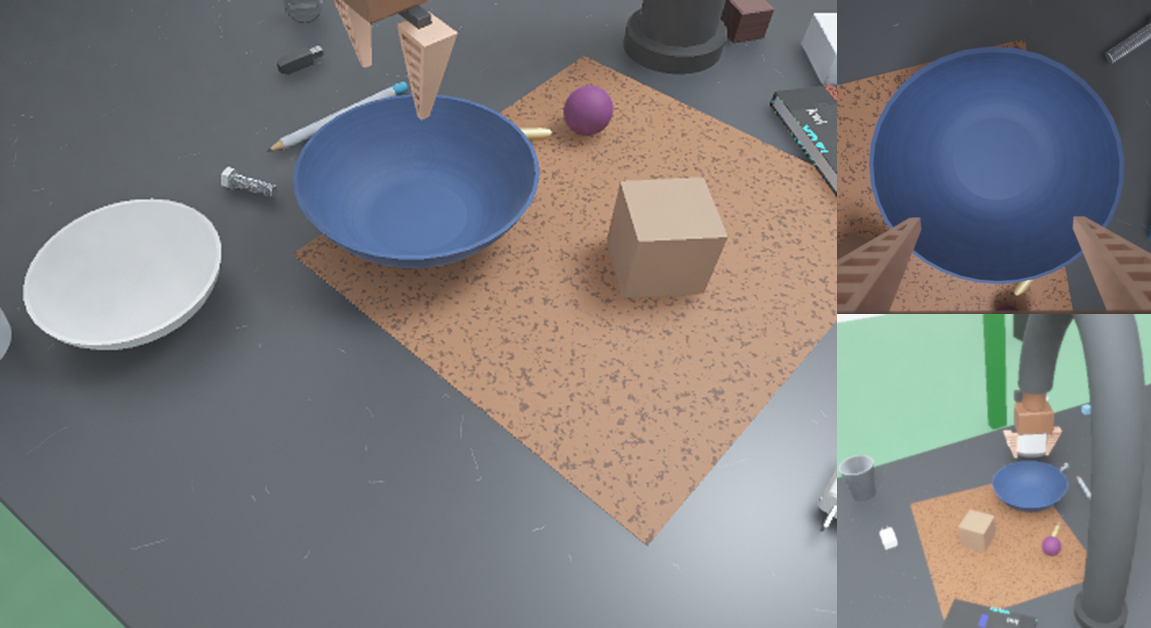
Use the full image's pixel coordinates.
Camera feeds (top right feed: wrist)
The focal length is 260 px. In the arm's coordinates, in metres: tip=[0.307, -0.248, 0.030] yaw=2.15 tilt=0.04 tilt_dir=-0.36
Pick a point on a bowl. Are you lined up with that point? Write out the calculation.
Bowl: at (996, 163)
Where the gripper would land: (1000, 148)
Error right in the image ≈ -0.004 m
Error up in the image ≈ -0.013 m
Image right, in the arm's axes = (cos(yaw), sin(yaw)) = (cos(2.15), sin(2.15)) = (-0.547, 0.837)
Image up, in the arm's axes = (-sin(yaw), cos(yaw)) = (-0.837, -0.547)
Move = error right × image right + error up × image up = -0.004 × (-0.547, 0.837) + (-0.013) × (-0.837, -0.547) = (0.013, 0.004) m
Target = tip + move = (0.307, -0.248) + (0.013, 0.004) = (0.320, -0.244) m
Distance to move = √(0.013² + 0.004²) = 0.014 m
Lined up (within 0.02 m)? 0.014 < 0.02, so yes
